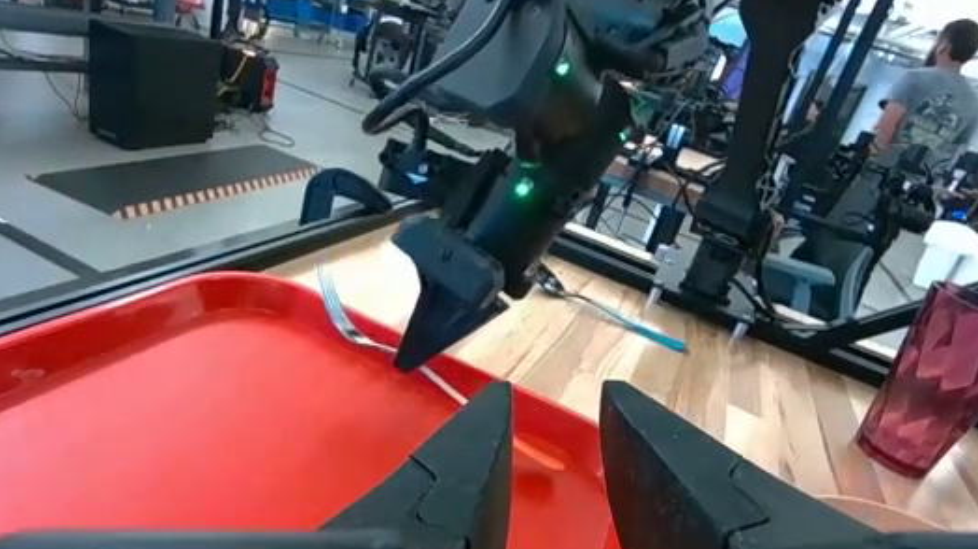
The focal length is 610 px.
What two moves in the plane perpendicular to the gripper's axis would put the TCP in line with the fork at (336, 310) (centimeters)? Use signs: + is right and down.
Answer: -14.1, 10.4
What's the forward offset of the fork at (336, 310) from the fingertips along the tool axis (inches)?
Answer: 13.1
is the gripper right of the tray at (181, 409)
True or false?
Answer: True
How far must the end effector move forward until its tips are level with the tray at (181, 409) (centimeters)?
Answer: 20.7
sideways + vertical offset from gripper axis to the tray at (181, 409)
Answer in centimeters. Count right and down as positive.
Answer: -19.8, 11.8
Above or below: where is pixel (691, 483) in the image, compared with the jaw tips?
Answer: Below
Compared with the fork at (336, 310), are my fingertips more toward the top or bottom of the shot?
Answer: Bottom
